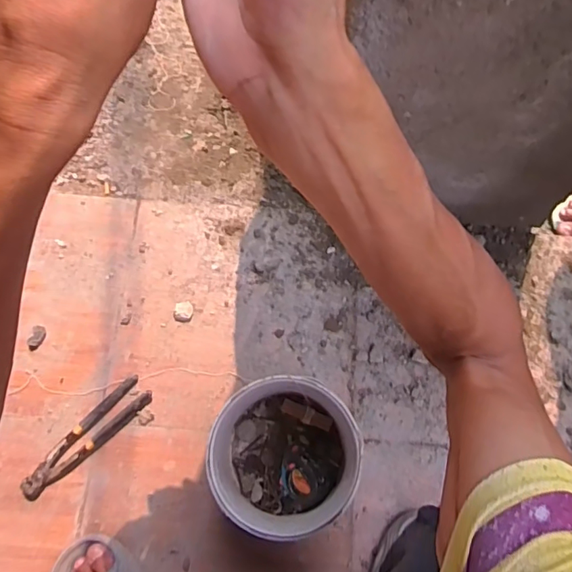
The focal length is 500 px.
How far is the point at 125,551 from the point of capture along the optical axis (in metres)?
0.707

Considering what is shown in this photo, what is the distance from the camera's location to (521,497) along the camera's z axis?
10.63 inches

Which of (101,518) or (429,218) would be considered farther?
(101,518)

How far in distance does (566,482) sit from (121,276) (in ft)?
2.453

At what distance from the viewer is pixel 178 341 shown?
835 millimetres

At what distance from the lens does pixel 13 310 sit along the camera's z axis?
0.274 m

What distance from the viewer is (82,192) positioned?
36.83 inches

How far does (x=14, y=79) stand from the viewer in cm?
19.3

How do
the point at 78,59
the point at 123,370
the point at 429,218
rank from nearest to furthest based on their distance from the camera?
the point at 78,59 < the point at 429,218 < the point at 123,370

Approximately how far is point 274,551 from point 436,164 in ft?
2.011

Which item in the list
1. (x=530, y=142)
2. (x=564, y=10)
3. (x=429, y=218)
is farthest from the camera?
(x=530, y=142)

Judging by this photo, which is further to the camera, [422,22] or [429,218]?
[422,22]

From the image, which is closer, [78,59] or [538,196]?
[78,59]

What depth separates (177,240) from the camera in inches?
35.12

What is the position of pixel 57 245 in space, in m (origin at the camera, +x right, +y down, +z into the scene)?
(-0.408, -0.072, 0.893)

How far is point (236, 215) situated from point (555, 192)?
1.752ft

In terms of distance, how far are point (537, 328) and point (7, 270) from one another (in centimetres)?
83.1

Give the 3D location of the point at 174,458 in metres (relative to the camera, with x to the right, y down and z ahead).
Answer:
(-0.173, 0.266, 0.773)

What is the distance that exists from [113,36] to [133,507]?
710 mm

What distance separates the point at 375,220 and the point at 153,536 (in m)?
0.655

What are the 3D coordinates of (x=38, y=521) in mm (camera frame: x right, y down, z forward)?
(-365, 348, 738)

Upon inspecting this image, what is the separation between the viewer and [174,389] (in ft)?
2.644

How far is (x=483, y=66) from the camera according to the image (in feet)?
1.817
